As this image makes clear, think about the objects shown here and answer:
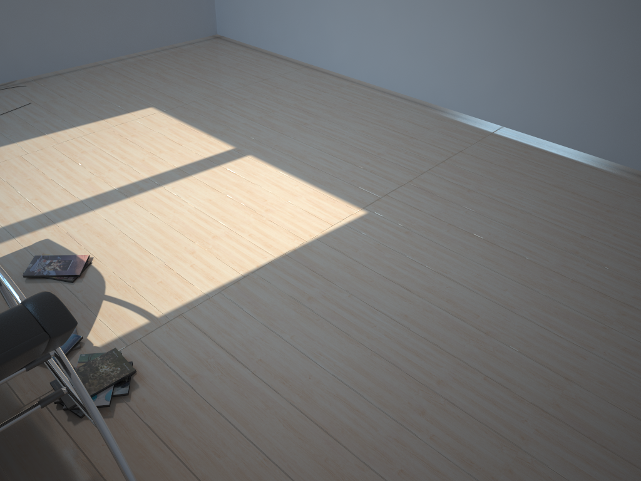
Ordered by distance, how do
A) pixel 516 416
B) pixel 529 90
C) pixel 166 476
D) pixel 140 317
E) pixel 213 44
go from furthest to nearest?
pixel 213 44, pixel 529 90, pixel 140 317, pixel 516 416, pixel 166 476

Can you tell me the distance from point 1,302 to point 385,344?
2.03 m

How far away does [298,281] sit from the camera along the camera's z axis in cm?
314

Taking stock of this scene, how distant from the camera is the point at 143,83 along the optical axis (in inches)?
224

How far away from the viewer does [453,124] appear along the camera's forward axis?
16.4 ft

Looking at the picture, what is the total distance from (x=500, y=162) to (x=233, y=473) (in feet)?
10.7

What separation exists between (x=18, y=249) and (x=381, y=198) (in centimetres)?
235

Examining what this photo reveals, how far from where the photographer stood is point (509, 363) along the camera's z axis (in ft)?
8.77

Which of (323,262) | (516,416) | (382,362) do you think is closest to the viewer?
(516,416)

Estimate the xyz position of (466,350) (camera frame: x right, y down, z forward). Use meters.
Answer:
(0.72, 0.54, 2.74)

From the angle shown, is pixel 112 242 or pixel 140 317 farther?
pixel 112 242

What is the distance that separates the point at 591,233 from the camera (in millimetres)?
3618

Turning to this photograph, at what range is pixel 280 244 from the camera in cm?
343

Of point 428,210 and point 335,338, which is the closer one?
point 335,338

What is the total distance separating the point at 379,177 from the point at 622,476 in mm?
2537

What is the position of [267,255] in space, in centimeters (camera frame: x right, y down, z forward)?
(-32, 9, 334)

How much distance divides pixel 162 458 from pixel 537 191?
3.12 m

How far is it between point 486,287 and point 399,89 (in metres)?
2.96

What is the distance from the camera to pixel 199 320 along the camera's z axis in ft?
9.39

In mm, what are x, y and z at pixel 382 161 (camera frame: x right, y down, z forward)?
(492, -620, 4382)

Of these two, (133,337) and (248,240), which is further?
(248,240)

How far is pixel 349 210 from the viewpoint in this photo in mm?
3774

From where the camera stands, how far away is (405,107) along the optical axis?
5.33 meters
